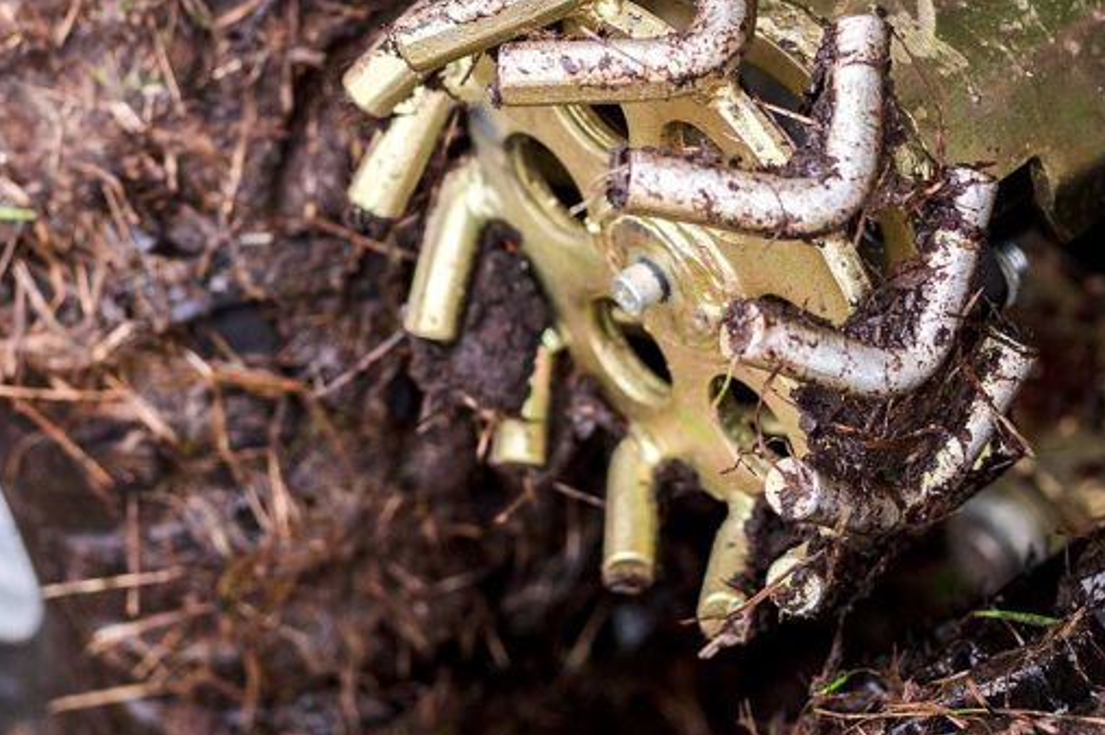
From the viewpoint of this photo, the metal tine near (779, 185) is 98.1cm away.
